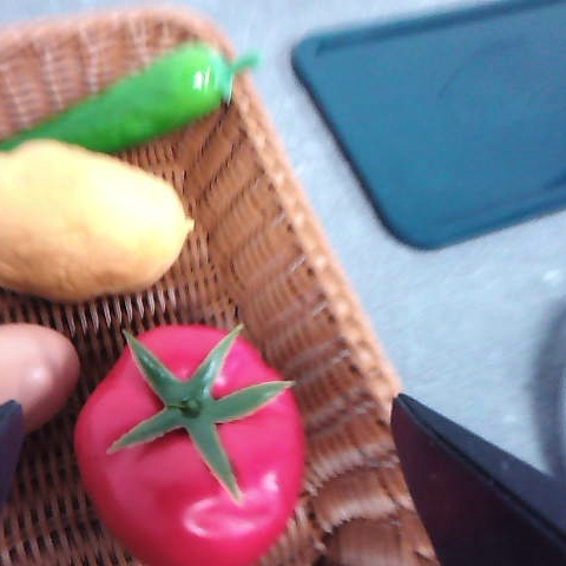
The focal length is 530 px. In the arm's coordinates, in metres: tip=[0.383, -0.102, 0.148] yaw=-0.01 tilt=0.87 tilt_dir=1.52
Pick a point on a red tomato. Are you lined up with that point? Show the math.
Red tomato: pixel (190, 461)
Spot straight below the gripper: (206, 451)
Error right in the image ≈ -0.005 m
Error up in the image ≈ -0.003 m
Image right, in the arm's axes = (cos(yaw), sin(yaw)) = (cos(-0.01), sin(-0.01)) = (1.000, -0.010)
Image up, in the arm's axes = (-sin(yaw), cos(yaw)) = (0.010, 1.000)
Move = error right * image right + error up * image up = -0.005 * (1.000, -0.010) + (-0.003) * (0.010, 1.000) = (-0.005, -0.003) m
Target = tip + move = (0.383, -0.102) + (-0.005, -0.003) = (0.378, -0.105) m
Length of the move = sqrt((-0.005)^2 + (-0.003)^2) = 0.006 m
Lined up (within 0.02 m)? 0.006 < 0.02, so yes
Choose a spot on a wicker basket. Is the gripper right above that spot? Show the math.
Wicker basket: pixel (296, 271)
Spot straight below the gripper: (206, 451)
Error right in the image ≈ 0.037 m
Error up in the image ≈ 0.077 m
Image right, in the arm's axes = (cos(yaw), sin(yaw)) = (cos(-0.01), sin(-0.01)) = (1.000, -0.010)
Image up, in the arm's axes = (-sin(yaw), cos(yaw)) = (0.010, 1.000)
Move = error right * image right + error up * image up = 0.037 * (1.000, -0.010) + 0.077 * (0.010, 1.000) = (0.038, 0.077) m
Target = tip + move = (0.383, -0.102) + (0.038, 0.077) = (0.421, -0.025) m
Length of the move = sqrt(0.038^2 + 0.077^2) = 0.086 m
Lined up (within 0.02 m)? 0.086 >= 0.02, so no
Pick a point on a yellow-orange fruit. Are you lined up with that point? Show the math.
Yellow-orange fruit: pixel (66, 218)
Spot straight below the gripper: (206, 451)
Error right in the image ≈ -0.054 m
Error up in the image ≈ 0.086 m
Image right, in the arm's axes = (cos(yaw), sin(yaw)) = (cos(-0.01), sin(-0.01)) = (1.000, -0.010)
Image up, in the arm's axes = (-sin(yaw), cos(yaw)) = (0.010, 1.000)
Move = error right * image right + error up * image up = -0.054 * (1.000, -0.010) + 0.086 * (0.010, 1.000) = (-0.053, 0.087) m
Target = tip + move = (0.383, -0.102) + (-0.053, 0.087) = (0.330, -0.015) m
Length of the move = sqrt((-0.053)^2 + 0.087^2) = 0.102 m
Lined up (within 0.02 m)? 0.102 >= 0.02, so no
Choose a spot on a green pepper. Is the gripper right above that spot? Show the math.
Green pepper: pixel (106, 117)
Spot straight below the gripper: (206, 451)
Error right in the image ≈ -0.046 m
Error up in the image ≈ 0.153 m
Image right, in the arm's axes = (cos(yaw), sin(yaw)) = (cos(-0.01), sin(-0.01)) = (1.000, -0.010)
Image up, in the arm's axes = (-sin(yaw), cos(yaw)) = (0.010, 1.000)
Move = error right * image right + error up * image up = -0.046 * (1.000, -0.010) + 0.153 * (0.010, 1.000) = (-0.044, 0.153) m
Target = tip + move = (0.383, -0.102) + (-0.044, 0.153) = (0.339, 0.051) m
Length of the move = sqrt((-0.044)^2 + 0.153^2) = 0.159 m
Lined up (within 0.02 m)? 0.159 >= 0.02, so no
